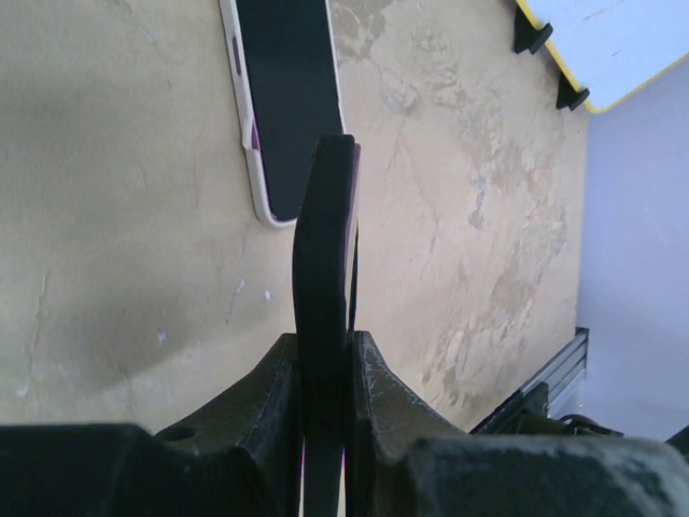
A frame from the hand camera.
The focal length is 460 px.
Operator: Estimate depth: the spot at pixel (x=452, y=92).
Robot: It's roughly 41.9 centimeters from the lens.
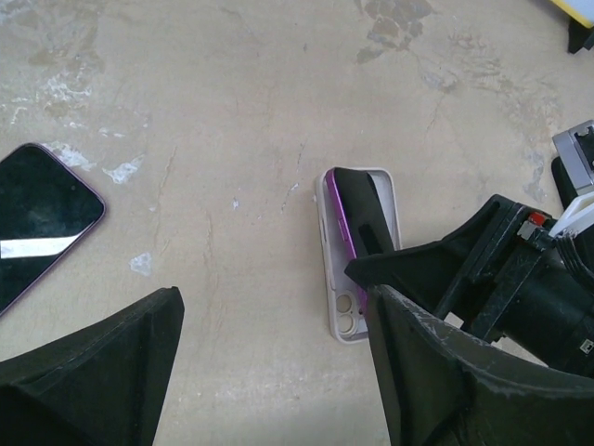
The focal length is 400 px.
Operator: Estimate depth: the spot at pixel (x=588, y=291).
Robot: It's roughly 21.7 centimeters from the lens.
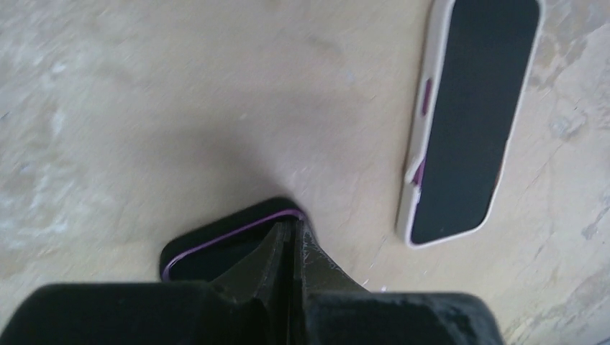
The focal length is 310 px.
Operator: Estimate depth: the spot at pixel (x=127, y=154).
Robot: It's roughly 12.4 centimeters from the lens.
